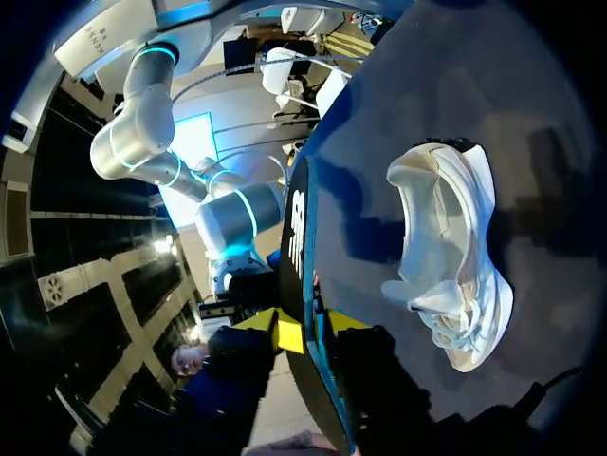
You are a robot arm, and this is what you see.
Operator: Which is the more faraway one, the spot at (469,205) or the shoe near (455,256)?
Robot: shoe near (455,256)
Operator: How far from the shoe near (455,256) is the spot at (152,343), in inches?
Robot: 218.9
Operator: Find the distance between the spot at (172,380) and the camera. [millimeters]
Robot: 3243
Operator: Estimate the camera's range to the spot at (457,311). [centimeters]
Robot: 12.2
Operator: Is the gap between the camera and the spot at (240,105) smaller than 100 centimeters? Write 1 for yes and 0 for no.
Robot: 0
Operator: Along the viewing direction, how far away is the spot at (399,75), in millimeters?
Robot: 209
